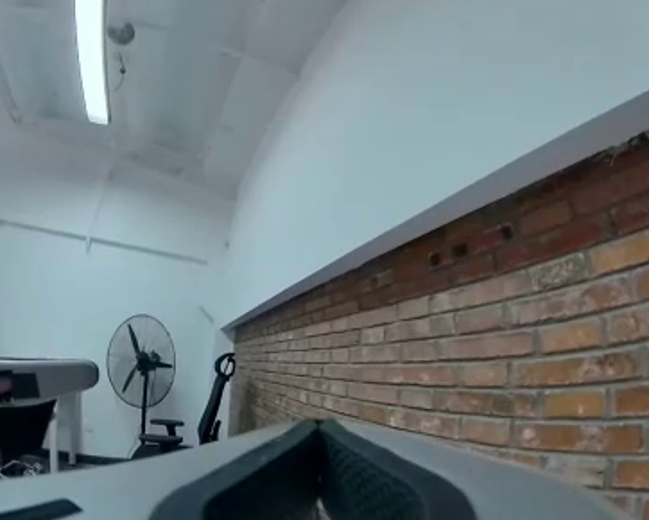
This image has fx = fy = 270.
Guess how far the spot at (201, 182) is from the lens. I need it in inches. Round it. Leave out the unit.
119
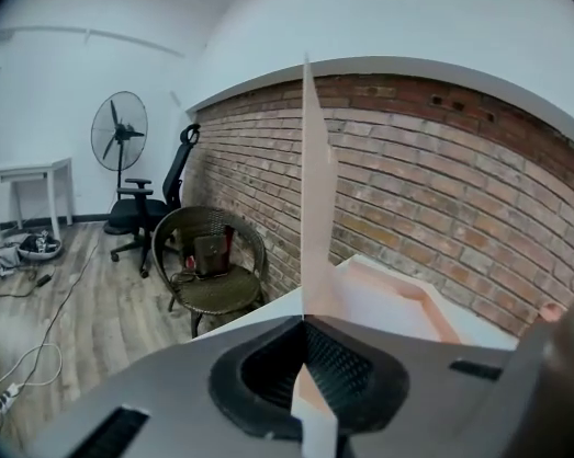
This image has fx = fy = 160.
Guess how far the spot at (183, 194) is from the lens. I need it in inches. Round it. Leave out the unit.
76
